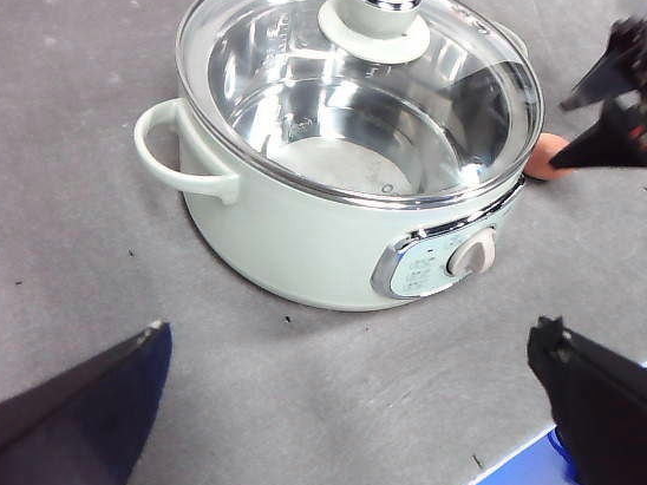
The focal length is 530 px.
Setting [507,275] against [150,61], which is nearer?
[507,275]

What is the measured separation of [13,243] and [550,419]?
0.399m

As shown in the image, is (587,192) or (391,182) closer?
(391,182)

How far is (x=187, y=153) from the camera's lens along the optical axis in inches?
13.24

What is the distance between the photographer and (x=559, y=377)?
118mm

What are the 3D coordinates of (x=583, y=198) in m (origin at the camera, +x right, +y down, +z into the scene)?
(0.250, -0.042, 0.504)

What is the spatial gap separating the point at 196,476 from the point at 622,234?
41.2 cm

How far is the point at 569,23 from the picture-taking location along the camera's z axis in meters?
0.684

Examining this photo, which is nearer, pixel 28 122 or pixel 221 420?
pixel 221 420

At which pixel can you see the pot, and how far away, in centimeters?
(345,146), 47.7 centimeters

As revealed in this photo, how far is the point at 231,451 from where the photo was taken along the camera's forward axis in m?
0.336

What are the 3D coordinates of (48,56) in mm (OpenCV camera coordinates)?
(-253, -173, 509)

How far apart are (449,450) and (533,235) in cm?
21.1

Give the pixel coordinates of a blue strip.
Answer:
(535, 477)

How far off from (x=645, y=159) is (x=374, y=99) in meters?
0.216

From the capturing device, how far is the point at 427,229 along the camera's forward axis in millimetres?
305

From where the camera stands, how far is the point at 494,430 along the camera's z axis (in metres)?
0.364

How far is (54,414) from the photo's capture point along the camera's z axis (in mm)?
91

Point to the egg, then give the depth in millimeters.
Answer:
[546,158], 476 millimeters

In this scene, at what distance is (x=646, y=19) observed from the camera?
0.368 metres
